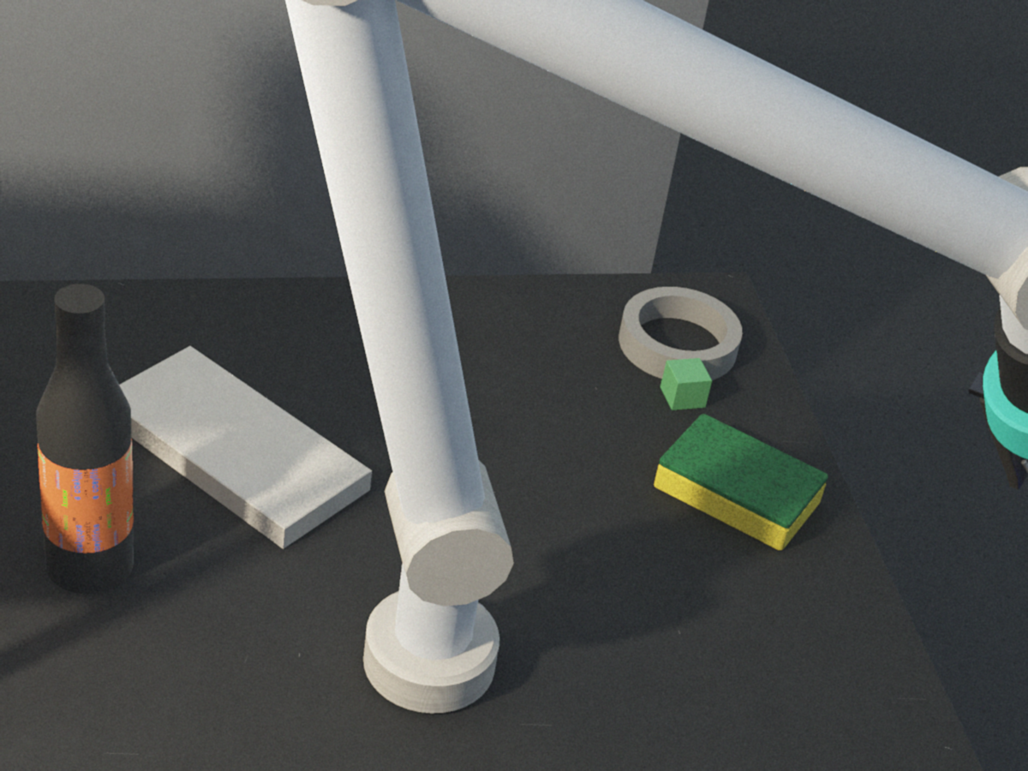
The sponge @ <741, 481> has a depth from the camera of 1.3 m.
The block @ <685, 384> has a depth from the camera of 1.4 m.
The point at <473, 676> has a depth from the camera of 1.2 m.
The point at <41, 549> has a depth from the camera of 1.2 m.
